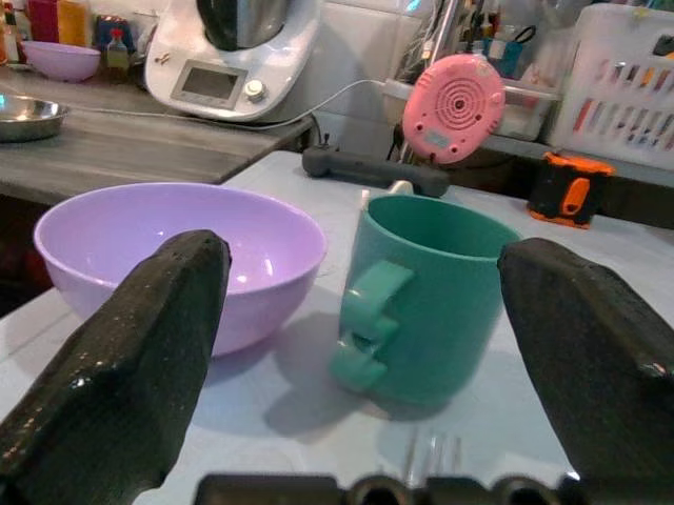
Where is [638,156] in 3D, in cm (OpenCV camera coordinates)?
(44.8, -13.3, 62.8)

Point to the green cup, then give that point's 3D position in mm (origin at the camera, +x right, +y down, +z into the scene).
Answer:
(428, 296), at (38, 21, 179)

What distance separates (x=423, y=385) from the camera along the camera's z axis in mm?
203

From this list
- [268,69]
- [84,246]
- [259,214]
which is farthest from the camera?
[268,69]

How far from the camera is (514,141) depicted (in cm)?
65.5

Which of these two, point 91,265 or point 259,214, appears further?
point 259,214

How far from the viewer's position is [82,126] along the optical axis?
61.6 centimetres

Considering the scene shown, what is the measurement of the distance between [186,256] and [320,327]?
0.20 meters

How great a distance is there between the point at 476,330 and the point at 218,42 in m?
0.77

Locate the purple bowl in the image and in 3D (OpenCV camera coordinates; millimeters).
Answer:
(137,234), at (-121, -7, 257)

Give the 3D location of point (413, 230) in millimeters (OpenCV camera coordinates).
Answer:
(44, -9, 243)

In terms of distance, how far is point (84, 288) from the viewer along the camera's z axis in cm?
17.5

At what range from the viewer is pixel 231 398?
8.09 inches

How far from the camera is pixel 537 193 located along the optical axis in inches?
23.05

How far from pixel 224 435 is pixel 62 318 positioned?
12.5cm

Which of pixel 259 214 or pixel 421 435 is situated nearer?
pixel 421 435

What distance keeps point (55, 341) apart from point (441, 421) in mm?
205

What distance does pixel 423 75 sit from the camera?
60.5cm

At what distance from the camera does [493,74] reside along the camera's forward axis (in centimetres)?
59.1
